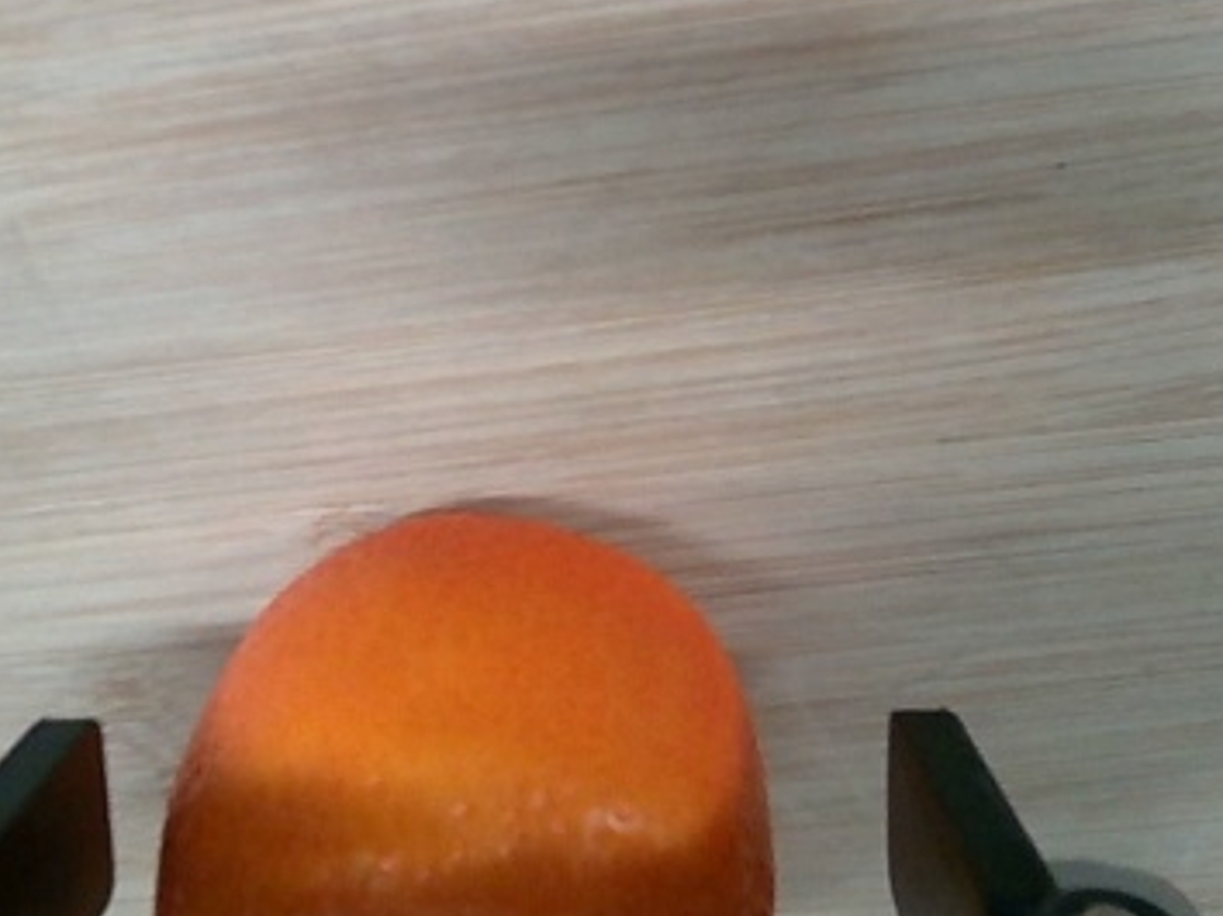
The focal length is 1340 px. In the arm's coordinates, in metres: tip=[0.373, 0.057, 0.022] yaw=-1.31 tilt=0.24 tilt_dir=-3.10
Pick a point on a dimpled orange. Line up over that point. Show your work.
Dimpled orange: pixel (464, 810)
Where the gripper would land: (503, 801)
Error right in the picture ≈ 0.001 m
Error up in the picture ≈ 0.026 m
Picture right, in the arm's axes = (cos(yaw), sin(yaw)) = (cos(-1.31), sin(-1.31)) = (0.258, -0.966)
Picture up, in the arm's axes = (-sin(yaw), cos(yaw)) = (0.966, 0.258)
Move = error right * picture right + error up * picture up = 0.001 * (0.258, -0.966) + 0.026 * (0.966, 0.258) = (0.025, 0.006) m
Goal = tip + move = (0.373, 0.057) + (0.025, 0.006) = (0.398, 0.063) m
Length of the move = sqrt(0.025^2 + 0.006^2) = 0.026 m
Lined up already (within 0.02 m)? 0.026 >= 0.02, so no
